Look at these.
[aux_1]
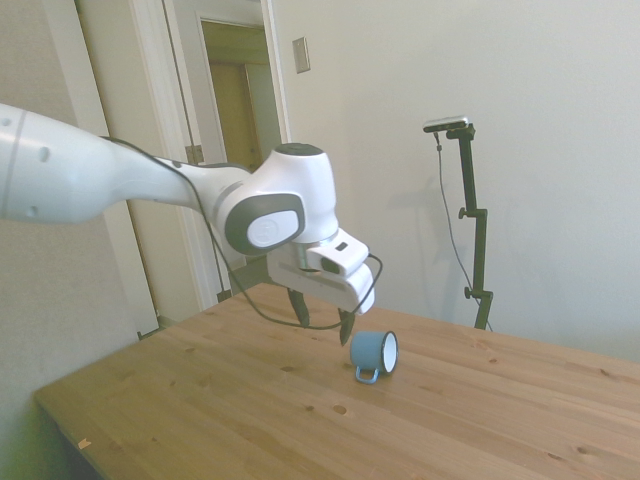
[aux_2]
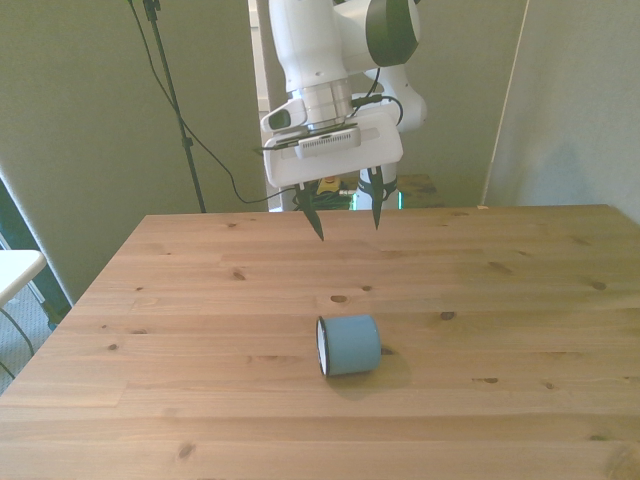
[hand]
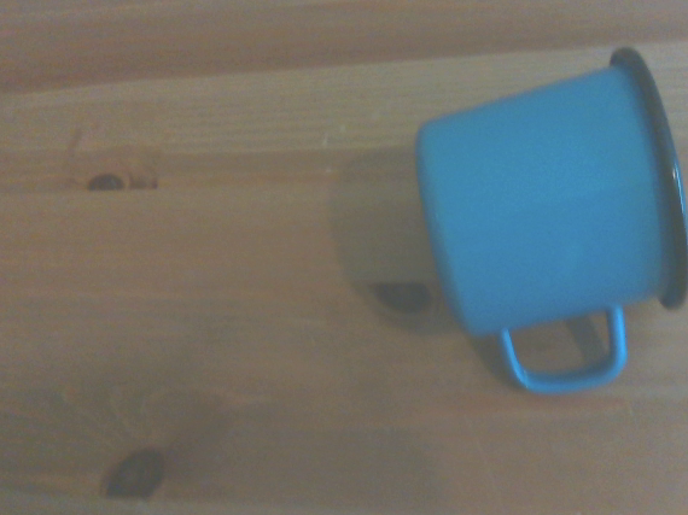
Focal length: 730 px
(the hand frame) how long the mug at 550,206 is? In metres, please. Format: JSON {"answer_m": 0.117}
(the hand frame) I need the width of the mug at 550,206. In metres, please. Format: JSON {"answer_m": 0.080}
